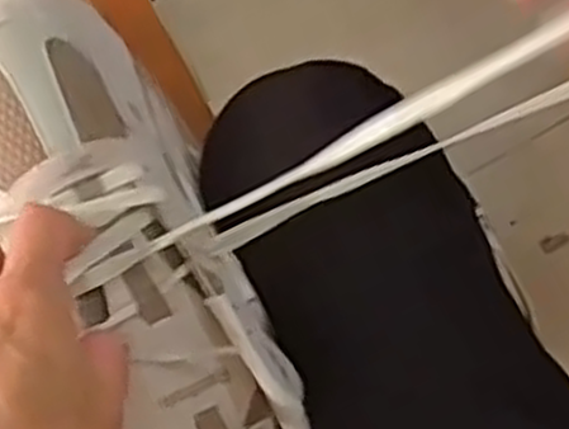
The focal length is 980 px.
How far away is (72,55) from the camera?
0.410 m

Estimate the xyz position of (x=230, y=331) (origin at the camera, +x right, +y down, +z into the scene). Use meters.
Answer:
(-0.022, 0.047, 0.385)

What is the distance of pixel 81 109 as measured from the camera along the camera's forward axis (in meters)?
0.404

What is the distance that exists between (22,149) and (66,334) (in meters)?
0.112

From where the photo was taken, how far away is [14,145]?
39.5cm

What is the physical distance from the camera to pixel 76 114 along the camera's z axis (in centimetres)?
40.2

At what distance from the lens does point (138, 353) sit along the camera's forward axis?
0.376 m

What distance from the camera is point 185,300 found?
1.278 feet

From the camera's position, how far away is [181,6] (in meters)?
0.979

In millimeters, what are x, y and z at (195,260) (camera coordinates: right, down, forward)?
(-36, 19, 390)

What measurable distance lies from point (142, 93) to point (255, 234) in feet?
0.277

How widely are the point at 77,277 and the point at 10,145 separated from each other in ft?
0.199

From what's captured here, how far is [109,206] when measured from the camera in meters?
0.389

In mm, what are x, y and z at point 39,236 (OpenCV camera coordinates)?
(-84, 8, 334)

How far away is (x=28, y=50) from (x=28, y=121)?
2.8 centimetres

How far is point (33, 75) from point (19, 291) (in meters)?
0.115

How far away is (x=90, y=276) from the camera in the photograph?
0.387 m
